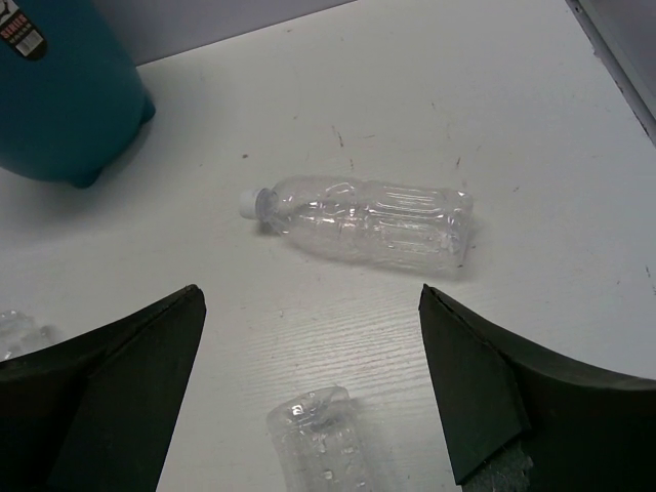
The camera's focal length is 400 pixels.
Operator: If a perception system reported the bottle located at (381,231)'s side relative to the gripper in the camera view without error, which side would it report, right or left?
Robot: Right.
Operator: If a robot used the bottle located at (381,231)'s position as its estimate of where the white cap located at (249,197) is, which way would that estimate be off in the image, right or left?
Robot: Right.
